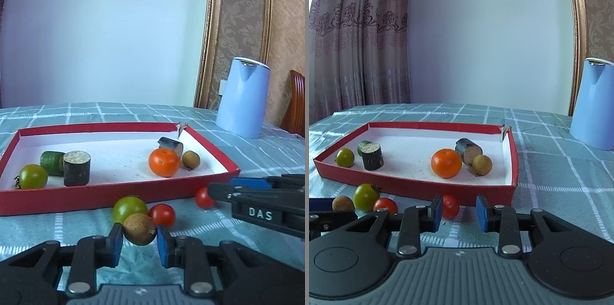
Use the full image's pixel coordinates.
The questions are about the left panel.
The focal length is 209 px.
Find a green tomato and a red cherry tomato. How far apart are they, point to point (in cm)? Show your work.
Green tomato: pixel (33, 176), depth ≈ 21.3 cm
Red cherry tomato: pixel (163, 214), depth ≈ 19.5 cm
Gap across the image ≈ 14.6 cm
Depth gap = 21.3 − 19.5 = 1.8 cm
Straight-line distance = √(gap across the image² + depth gap²) = √(14.6² + 1.8²) = 14.7 cm
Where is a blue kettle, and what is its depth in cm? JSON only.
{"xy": [243, 98], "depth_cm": 51.1}
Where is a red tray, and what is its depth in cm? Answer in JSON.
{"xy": [96, 200], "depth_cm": 21.2}
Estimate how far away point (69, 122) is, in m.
0.467
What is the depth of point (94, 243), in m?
0.097
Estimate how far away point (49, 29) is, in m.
0.895
